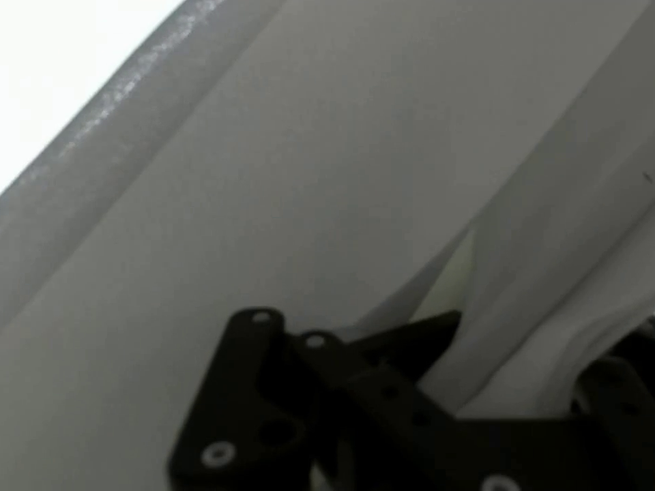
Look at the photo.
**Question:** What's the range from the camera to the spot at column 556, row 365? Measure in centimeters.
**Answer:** The depth is 9.8 centimeters.

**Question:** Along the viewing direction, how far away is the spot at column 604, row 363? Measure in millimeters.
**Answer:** Depth: 97 millimeters.

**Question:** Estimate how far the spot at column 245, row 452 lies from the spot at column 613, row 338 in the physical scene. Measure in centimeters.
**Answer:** It comes to 8.0 centimeters.

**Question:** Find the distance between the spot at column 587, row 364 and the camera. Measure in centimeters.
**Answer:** It's roughly 9.6 centimeters from the lens.

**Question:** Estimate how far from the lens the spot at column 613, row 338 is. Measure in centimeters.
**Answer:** Somewhere near 10.5 centimeters.

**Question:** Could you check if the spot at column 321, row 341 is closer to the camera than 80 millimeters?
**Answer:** Nope.

